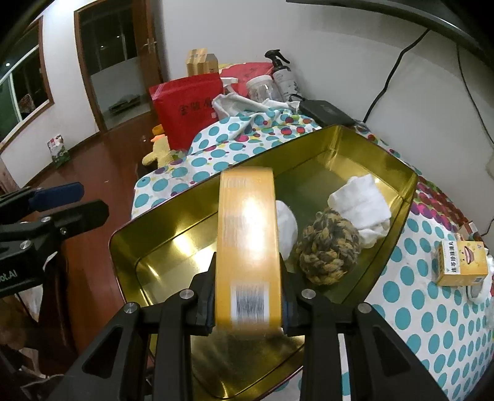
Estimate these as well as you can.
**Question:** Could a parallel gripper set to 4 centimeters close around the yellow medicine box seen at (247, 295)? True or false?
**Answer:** true

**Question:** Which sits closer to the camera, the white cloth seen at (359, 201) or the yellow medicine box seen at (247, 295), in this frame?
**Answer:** yellow medicine box

